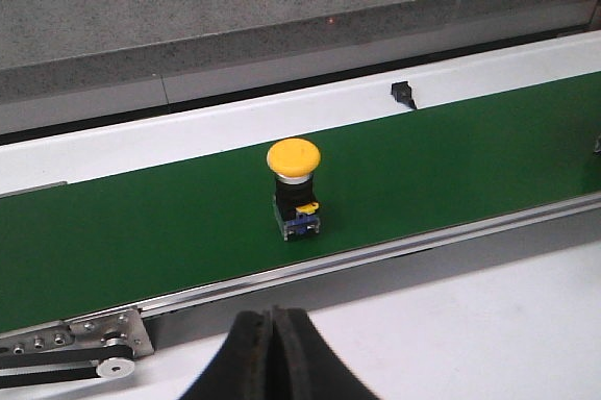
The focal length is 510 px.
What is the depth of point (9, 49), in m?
0.582
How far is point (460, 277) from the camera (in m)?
0.454
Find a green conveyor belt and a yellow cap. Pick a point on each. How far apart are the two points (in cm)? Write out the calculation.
Green conveyor belt: at (70, 250), depth: about 41.5 cm
Yellow cap: at (294, 156), depth: about 35.9 cm
Gap across the image: about 19.1 cm
Depth gap = 41.5 - 35.9 = 5.6 cm
Straight-line distance = sqrt(gap across the image^2 + depth gap^2) = sqrt(19.1^2 + 5.6^2) = 19.9 cm
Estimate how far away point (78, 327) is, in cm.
37.3
